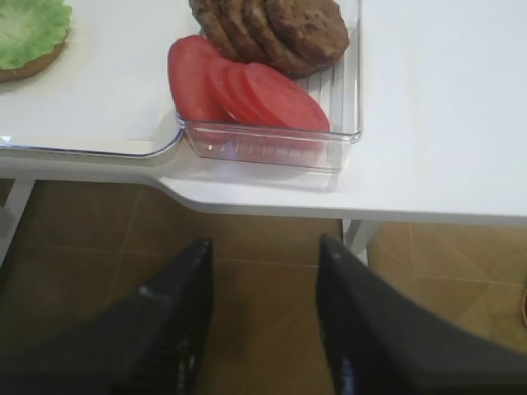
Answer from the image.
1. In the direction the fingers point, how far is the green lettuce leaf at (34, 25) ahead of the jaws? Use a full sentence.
The green lettuce leaf at (34, 25) lies ahead of the gripper tips, along the gripper axis, by 0.309 metres.
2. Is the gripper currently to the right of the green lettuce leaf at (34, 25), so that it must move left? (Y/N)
Y
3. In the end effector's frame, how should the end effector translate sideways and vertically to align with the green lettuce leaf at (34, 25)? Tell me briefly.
Shift 0.214 metres to the left and 0.074 metres up.
